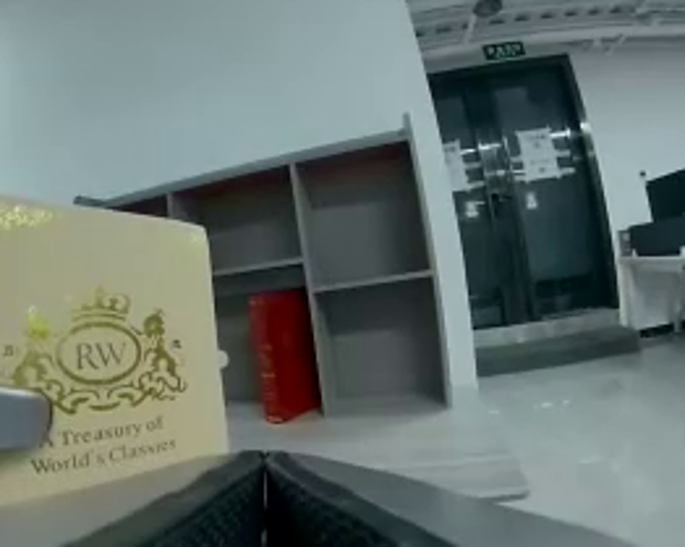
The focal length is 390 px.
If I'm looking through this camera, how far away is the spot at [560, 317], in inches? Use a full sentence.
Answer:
The z-distance from the camera to the spot at [560, 317] is 130.3in.
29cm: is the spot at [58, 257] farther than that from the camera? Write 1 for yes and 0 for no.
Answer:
0
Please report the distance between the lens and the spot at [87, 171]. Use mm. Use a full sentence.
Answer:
In this image, the depth of the spot at [87, 171] is roughly 999mm.
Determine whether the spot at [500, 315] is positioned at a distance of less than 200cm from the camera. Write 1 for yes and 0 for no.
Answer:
0
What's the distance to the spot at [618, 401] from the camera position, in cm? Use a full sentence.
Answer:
The camera sees the spot at [618, 401] at a depth of 213.9cm.
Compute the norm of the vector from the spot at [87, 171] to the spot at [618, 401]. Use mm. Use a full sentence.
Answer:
The distance from the spot at [87, 171] to the spot at [618, 401] is 2877mm.
